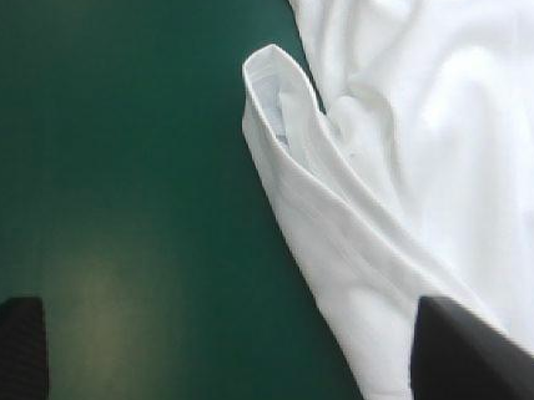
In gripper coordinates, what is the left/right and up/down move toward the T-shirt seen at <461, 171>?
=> 4.4 inches to the right, 1.2 inches down
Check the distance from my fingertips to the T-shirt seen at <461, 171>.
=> 8.3 inches
